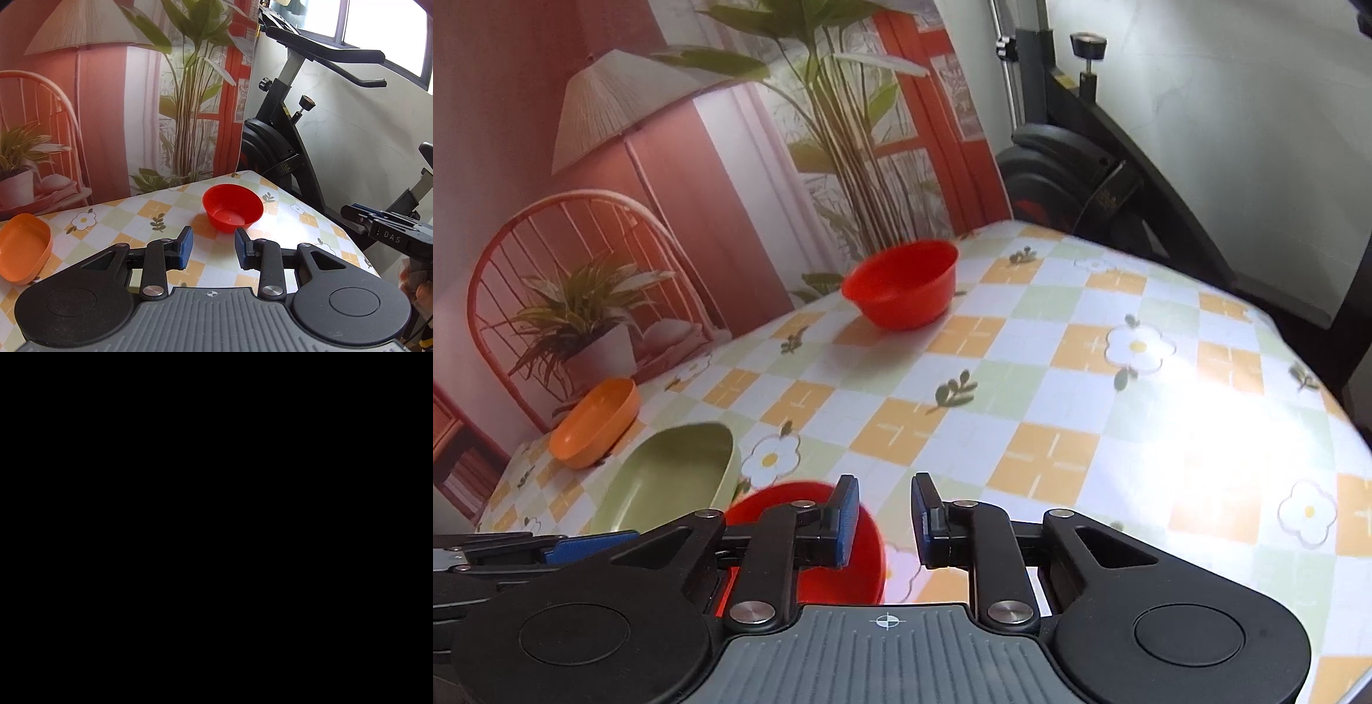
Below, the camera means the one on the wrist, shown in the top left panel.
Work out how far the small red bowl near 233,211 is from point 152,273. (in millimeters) Somewhere around 370 millimeters.
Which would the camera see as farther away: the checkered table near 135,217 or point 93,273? the checkered table near 135,217
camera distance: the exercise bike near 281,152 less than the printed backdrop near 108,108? no
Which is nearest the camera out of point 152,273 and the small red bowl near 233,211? Pretty sure it's point 152,273.
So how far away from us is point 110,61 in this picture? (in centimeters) About 33.3 centimeters.
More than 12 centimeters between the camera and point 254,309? no
